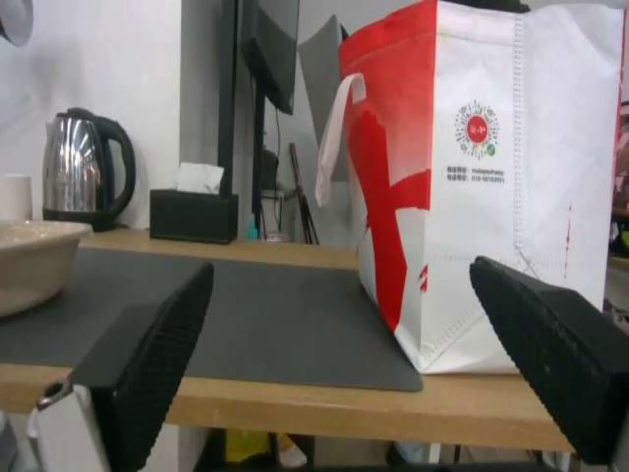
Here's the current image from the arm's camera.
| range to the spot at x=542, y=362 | 87 millimeters |
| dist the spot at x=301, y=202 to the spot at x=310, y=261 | 2200 millimeters |
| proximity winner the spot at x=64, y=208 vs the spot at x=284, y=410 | The spot at x=284, y=410 |
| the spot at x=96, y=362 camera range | 74 millimeters |
